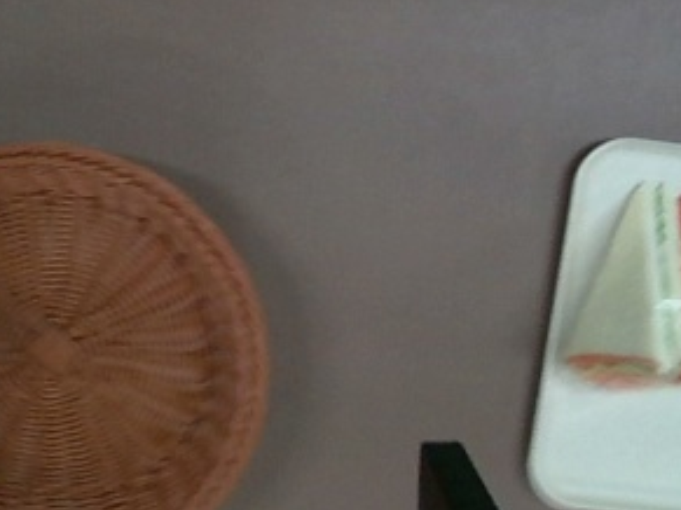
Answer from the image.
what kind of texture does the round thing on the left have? a woven wicker texture
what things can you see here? a wicker basket, a white tray, what looks like a sandwich wedge, and a dark piece at the bottom edge that's likely the gripper.
How far off is the spot at pixel (265,424) from whoever took this picture (centimeters)? Just the number. 66.3
From the camera, how far is the reddish-brown wicker basket at pixel (47,359) (centimeters)? Just the number. 63.2
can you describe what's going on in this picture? it's a view looking down at a plain grey surface with a round brown wicker basket on the left and a white tray on the right, both partly cut off. a wedge-shaped sandwich, or something that looks like one, sits on the tray. a dark piece, probably part of the gripper, pokes in at the bottom.
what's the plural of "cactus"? it's "cacti", though "cactuses" is fine too.
